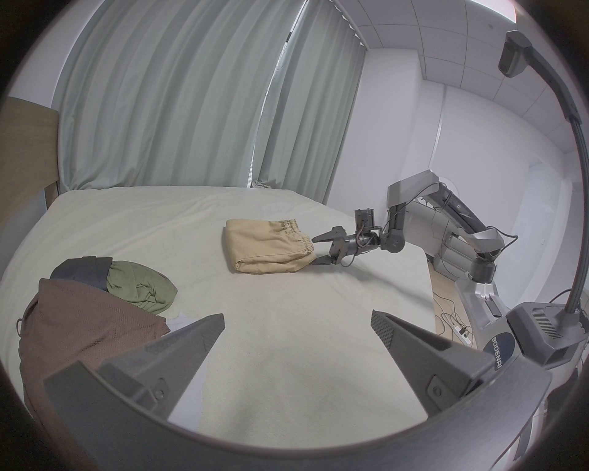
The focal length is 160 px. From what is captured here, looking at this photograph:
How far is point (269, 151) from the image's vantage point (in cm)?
136.6

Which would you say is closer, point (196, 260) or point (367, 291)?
point (196, 260)

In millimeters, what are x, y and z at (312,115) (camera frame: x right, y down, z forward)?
(189, -1293, 1450)

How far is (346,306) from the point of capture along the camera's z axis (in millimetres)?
340

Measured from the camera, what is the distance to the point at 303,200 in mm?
1399

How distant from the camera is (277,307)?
0.971ft

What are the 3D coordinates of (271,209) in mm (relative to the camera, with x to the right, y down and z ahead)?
(-131, -150, 889)

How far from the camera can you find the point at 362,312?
332 mm

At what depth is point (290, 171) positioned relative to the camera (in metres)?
1.711

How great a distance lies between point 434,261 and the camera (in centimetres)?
193.3

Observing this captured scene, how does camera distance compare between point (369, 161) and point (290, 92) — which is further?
point (369, 161)

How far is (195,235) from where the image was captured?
0.438 m

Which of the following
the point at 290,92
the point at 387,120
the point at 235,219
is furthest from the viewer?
the point at 387,120

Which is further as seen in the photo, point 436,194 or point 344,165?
point 344,165

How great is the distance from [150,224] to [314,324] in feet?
1.853

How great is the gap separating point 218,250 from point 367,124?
2463mm

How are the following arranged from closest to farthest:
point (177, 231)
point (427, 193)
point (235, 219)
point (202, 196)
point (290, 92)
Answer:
1. point (427, 193)
2. point (177, 231)
3. point (235, 219)
4. point (202, 196)
5. point (290, 92)

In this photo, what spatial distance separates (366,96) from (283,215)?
233.9cm

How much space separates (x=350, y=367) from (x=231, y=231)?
428 mm

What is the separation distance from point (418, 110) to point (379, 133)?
1.020 metres

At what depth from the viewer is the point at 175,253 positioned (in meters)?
0.341

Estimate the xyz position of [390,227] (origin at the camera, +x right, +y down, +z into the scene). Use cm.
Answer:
(27.4, -2.4, 41.1)

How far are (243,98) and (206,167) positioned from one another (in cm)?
59.9
